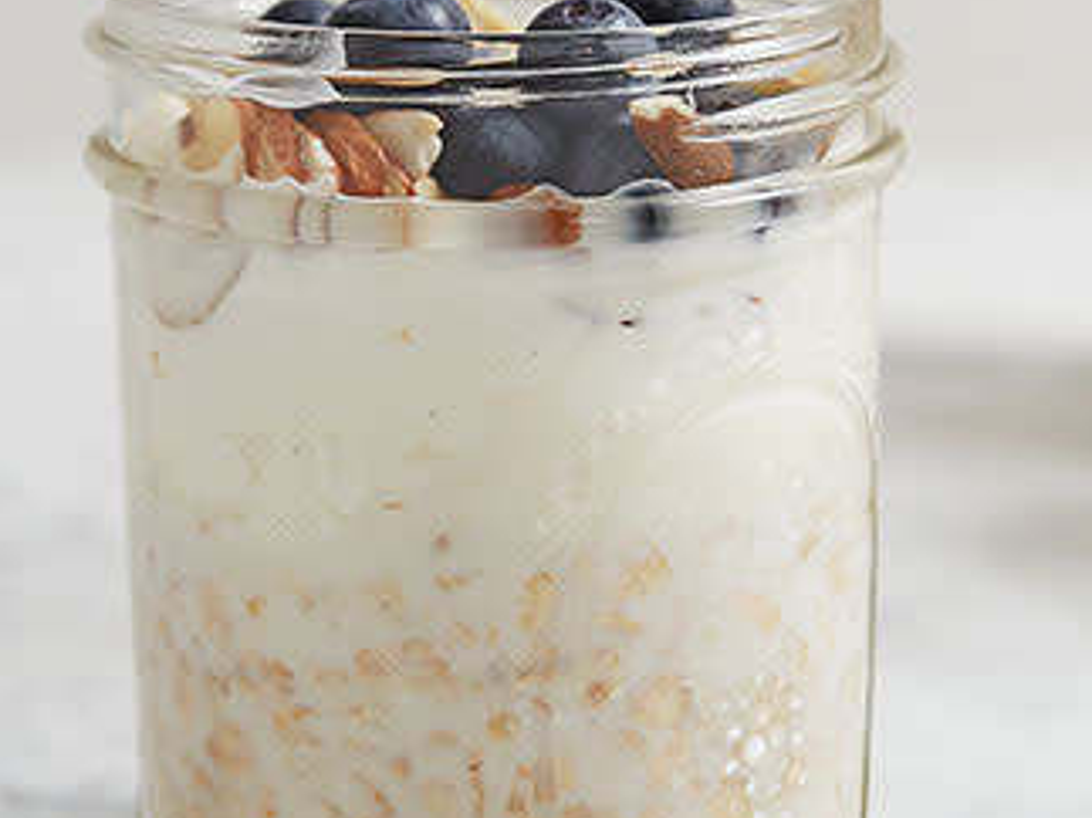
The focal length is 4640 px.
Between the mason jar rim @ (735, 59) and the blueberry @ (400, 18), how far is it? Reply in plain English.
Just about 3.6 centimeters.

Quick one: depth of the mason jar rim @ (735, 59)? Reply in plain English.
The camera is 50.1 centimeters from the mason jar rim @ (735, 59).

